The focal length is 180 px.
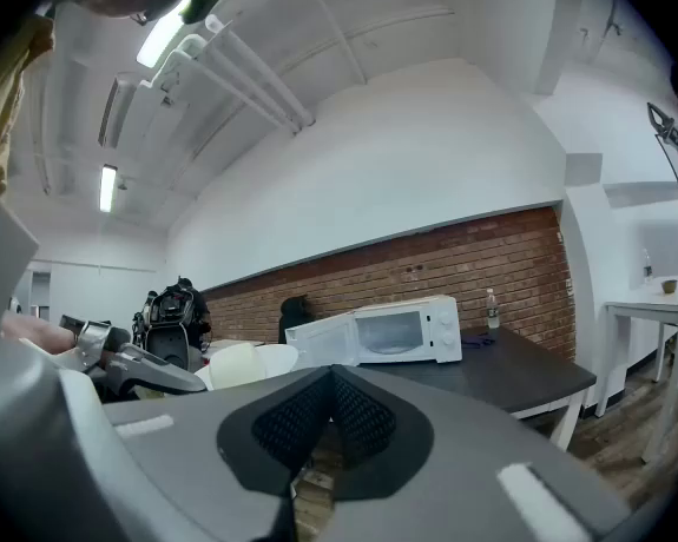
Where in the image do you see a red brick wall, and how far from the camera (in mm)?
(489,257), 946 mm

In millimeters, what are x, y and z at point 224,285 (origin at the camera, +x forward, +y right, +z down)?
(2000, -1435, 174)

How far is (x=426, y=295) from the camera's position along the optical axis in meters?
1.102

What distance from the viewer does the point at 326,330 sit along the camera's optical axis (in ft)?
1.931

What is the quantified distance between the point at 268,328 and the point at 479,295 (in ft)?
5.997

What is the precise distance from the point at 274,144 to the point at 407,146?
4.852ft

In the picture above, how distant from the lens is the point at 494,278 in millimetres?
923

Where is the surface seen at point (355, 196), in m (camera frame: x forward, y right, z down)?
(1.244, 0.120, -0.544)

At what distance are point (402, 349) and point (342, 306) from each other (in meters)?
0.677

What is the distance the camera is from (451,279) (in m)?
1.043

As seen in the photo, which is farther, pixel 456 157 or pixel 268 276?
pixel 268 276

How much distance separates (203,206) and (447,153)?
3.250 meters

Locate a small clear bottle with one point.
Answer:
(492, 310)

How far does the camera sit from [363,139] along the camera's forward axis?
4.105 ft

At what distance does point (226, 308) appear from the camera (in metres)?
2.072

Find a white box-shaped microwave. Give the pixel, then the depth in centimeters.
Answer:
(387, 330), 94.7 centimeters

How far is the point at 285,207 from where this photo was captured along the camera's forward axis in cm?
153.3

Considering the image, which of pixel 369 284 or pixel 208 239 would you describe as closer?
pixel 369 284

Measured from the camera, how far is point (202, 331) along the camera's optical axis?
1289 mm

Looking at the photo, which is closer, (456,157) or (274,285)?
(456,157)
